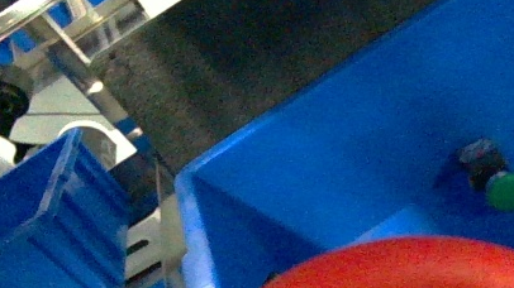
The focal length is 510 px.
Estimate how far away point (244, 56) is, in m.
0.409
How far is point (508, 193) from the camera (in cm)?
43.2
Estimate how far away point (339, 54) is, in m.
0.433
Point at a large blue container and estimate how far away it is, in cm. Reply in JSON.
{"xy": [19, 265], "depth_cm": 59.8}
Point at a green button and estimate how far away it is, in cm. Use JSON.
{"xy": [507, 188], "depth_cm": 43.0}
